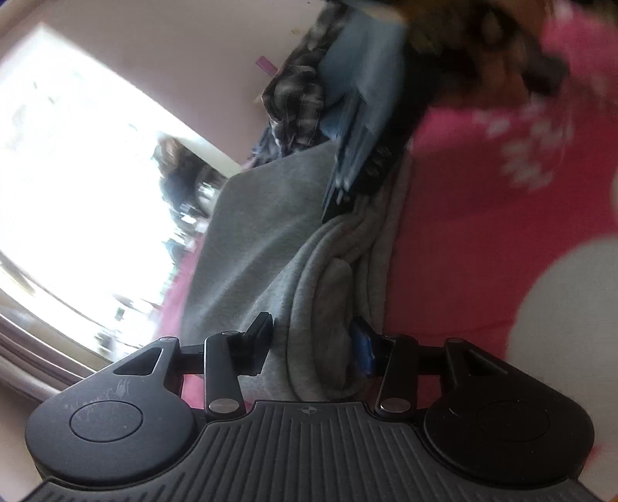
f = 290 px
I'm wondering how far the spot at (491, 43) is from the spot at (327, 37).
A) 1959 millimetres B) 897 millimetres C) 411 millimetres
C)
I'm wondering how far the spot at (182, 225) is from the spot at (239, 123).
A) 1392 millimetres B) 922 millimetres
B)
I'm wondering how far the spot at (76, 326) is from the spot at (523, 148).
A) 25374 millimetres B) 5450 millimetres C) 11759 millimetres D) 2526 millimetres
D)
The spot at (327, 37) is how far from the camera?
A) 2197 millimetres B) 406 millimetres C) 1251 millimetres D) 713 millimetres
B)
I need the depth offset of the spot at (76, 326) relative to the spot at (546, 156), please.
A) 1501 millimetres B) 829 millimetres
A)
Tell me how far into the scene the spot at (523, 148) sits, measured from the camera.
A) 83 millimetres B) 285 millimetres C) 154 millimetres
C)
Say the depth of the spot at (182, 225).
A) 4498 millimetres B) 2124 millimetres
B)
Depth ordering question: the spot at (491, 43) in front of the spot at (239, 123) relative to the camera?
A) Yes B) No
A)
